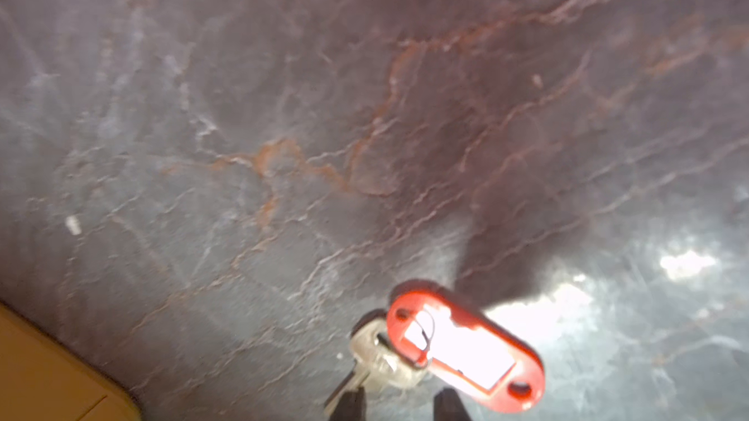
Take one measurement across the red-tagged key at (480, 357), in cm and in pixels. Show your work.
Actual span ≈ 5.0 cm
Endpoints: (391, 305), (542, 394)
Span in pixels = √((542 - 391)² + (394 - 305)²) = 175 px
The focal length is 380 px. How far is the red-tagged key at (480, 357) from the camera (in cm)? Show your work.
Depth = focal length × actual span / span in pixels = 380 × 5.0 / 175 = 10.9 cm
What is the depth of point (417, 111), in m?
0.090
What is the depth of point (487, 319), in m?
0.106
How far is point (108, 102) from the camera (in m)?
0.116
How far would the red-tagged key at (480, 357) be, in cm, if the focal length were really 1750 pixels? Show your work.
Depth = focal length × actual span / span in pixels = 1750 × 5.0 / 175 = 50.0 cm
